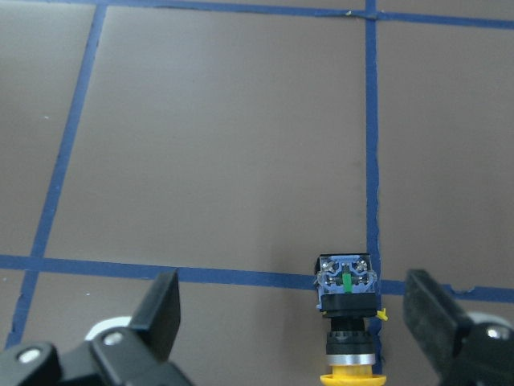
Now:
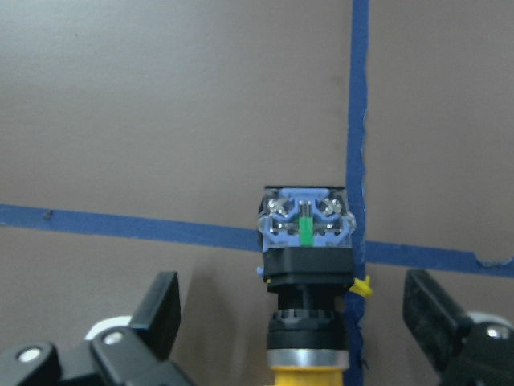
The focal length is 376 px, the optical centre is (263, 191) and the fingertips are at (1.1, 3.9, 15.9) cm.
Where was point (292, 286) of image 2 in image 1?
[340, 317]
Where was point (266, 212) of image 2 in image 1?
[322, 271]
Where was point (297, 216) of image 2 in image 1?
[341, 273]
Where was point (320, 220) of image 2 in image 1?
[355, 275]
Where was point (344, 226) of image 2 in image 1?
[370, 278]
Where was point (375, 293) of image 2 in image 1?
[389, 317]
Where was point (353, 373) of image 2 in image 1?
[377, 365]
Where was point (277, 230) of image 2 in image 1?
[329, 282]
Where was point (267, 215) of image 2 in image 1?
[323, 273]
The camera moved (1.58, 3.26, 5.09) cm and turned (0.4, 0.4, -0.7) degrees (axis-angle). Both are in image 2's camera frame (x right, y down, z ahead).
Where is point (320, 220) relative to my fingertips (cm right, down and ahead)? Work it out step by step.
In image 1: (355, 275)
Lens distortion: small
Without the rotation = (355, 275) rotated by (-0.4, -0.4, 0.7) degrees = (351, 279)
Shift in y = 279 - 220 = 59 px
Pixels from centre = 279 - 191 = 88 px
Depth = (focal length · move down - pixels from centre · move ahead) / shift = (376 · 3.26 - 88 · 5.09) / 59 = (1225.76 - 447.92) / 59 = 777.84 / 59 = 13.2 cm
Right of the camera = (x - centre x) · depth / focal length = (320 - 263) · 13.2 / 376 = 2.0 cm
Down from the camera = (y - centre y) · depth / focal length = (220 - 191) · 13.2 / 376 = 1.0 cm
From the fingertips = (right, down, depth) - fingertips = (2.0, 1.0, 13.2) - (1.1, 3.9, 15.9) = (0.9, -2.9, -2.7) cm
Between the fingers? no
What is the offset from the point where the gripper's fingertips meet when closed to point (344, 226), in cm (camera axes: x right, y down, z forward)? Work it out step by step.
In image 1: (370, 278)
Lens distortion: small
Without the rotation = (370, 278) rotated by (-0.4, -0.4, 0.7) degrees = (366, 282)
Shift in y = 282 - 226 = 56 px
Pixels from centre = 282 - 191 = 91 px
Depth = (focal length · move down - pixels from centre · move ahead) / shift = (376 · 3.26 - 91 · 5.09) / 56 = (1225.76 - 463.19) / 56 = 762.57 / 56 = 13.6 cm
Right of the camera = (x - centre x) · depth / focal length = (344 - 263) · 13.6 / 376 = 2.9 cm
Down from the camera = (y - centre y) · depth / focal length = (226 - 191) · 13.6 / 376 = 1.3 cm
From the fingertips = (right, down, depth) - fingertips = (2.9, 1.3, 13.6) - (1.1, 3.9, 15.9) = (1.8, -2.6, -2.3) cm
Between the fingers? no
